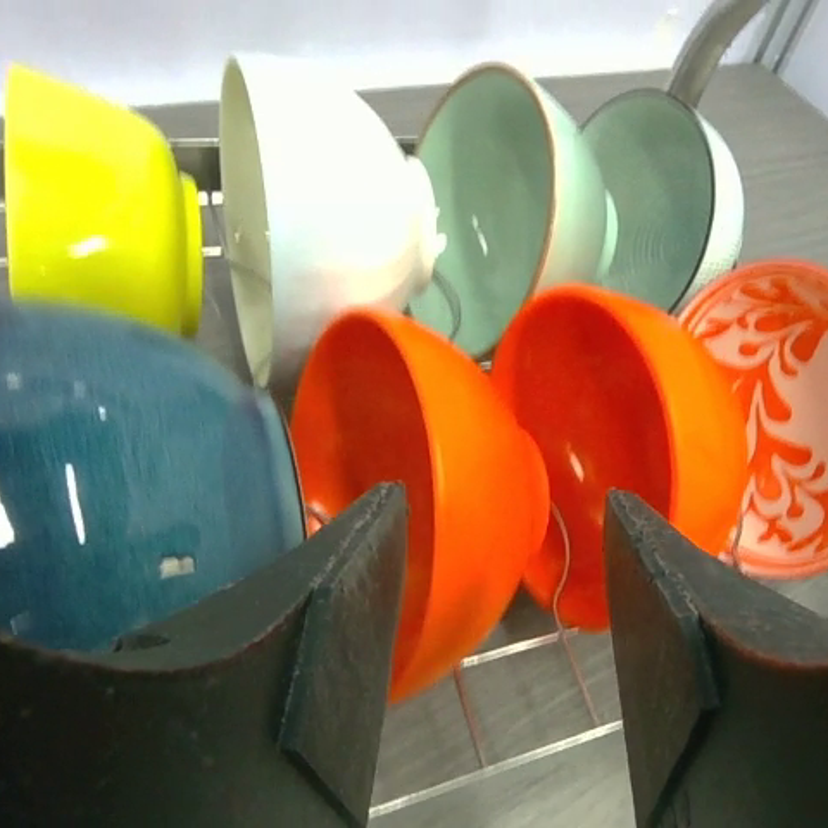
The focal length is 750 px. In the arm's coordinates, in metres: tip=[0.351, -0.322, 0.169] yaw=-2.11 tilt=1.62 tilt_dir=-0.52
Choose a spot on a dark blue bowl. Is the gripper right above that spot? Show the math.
Dark blue bowl: pixel (111, 499)
Going straight down, the gripper lands at: (468, 603)
Gap right in the picture ≈ -0.073 m
Gap up in the picture ≈ -0.007 m (measured parallel to the ground, though from here the point appears above the landing spot)
Picture right, in the arm's axes = (cos(yaw), sin(yaw)) = (cos(-2.11), sin(-2.11)) = (-0.513, -0.858)
Picture up, in the arm's axes = (-sin(yaw), cos(yaw)) = (0.858, -0.513)
Move = gap right × picture right + gap up × picture up = -0.073 × (-0.513, -0.858) + (-0.007) × (0.858, -0.513) = (0.031, 0.066) m
New position = tip + move = (0.351, -0.322) + (0.031, 0.066) = (0.382, -0.256) m
Length of the move = √(0.031² + 0.066²) = 0.073 m
Lined up (within 0.02 m)? 0.073 ≥ 0.02, so no
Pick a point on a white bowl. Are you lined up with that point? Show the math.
White bowl: pixel (325, 190)
Going straight down, the gripper lands at: (468, 603)
Gap right in the picture ≈ -0.056 m
Gap up in the picture ≈ 0.119 m
Picture right, in the arm's axes = (cos(yaw), sin(yaw)) = (cos(-2.11), sin(-2.11)) = (-0.513, -0.858)
Picture up, in the arm's axes = (-sin(yaw), cos(yaw)) = (0.858, -0.513)
Move = gap right × picture right + gap up × picture up = -0.056 × (-0.513, -0.858) + 0.119 × (0.858, -0.513) = (0.131, -0.013) m
New position = tip + move = (0.351, -0.322) + (0.131, -0.013) = (0.482, -0.335) m
Length of the move = √(0.131² + (-0.013)²) = 0.132 m
Lined up (within 0.02 m)? 0.132 ≥ 0.02, so no
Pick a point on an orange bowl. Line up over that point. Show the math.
Orange bowl: pixel (376, 363)
Going straight down, the gripper lands at: (468, 603)
Gap right in the picture ≈ -0.032 m
Gap up in the picture ≈ 0.074 m
Picture right, in the arm's axes = (cos(yaw), sin(yaw)) = (cos(-2.11), sin(-2.11)) = (-0.513, -0.858)
Picture up, in the arm's axes = (-sin(yaw), cos(yaw)) = (0.858, -0.513)
Move = gap right × picture right + gap up × picture up = -0.032 × (-0.513, -0.858) + 0.074 × (0.858, -0.513) = (0.080, -0.011) m
New position = tip + move = (0.351, -0.322) + (0.080, -0.011) = (0.431, -0.333) m
Length of the move = √(0.080² + (-0.011)²) = 0.081 m
Lined up before the move (within 0.02 m)? 0.081 ≥ 0.02, so no
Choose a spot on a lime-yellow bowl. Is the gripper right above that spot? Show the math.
Lime-yellow bowl: pixel (102, 199)
Going straight down, the gripper lands at: (468, 603)
Gap right in the picture ≈ -0.115 m
Gap up in the picture ≈ 0.099 m
Picture right, in the arm's axes = (cos(yaw), sin(yaw)) = (cos(-2.11), sin(-2.11)) = (-0.513, -0.858)
Picture up, in the arm's axes = (-sin(yaw), cos(yaw)) = (0.858, -0.513)
Move = gap right × picture right + gap up × picture up = -0.115 × (-0.513, -0.858) + 0.099 × (0.858, -0.513) = (0.144, 0.048) m
New position = tip + move = (0.351, -0.322) + (0.144, 0.048) = (0.495, -0.274) m
Length of the move = √(0.144² + 0.048²) = 0.152 m
Lined up (within 0.02 m)? 0.152 ≥ 0.02, so no
